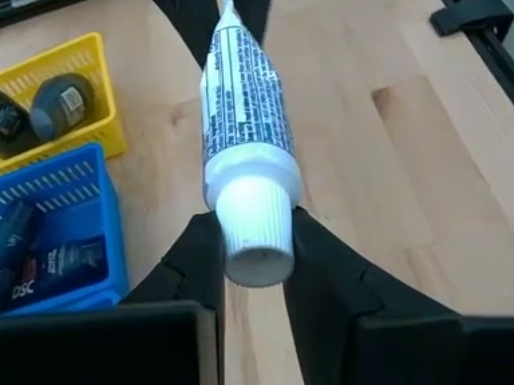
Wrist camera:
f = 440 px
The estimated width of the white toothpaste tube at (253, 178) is 2.2 centimetres.
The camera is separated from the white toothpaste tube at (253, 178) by 9.7 centimetres.
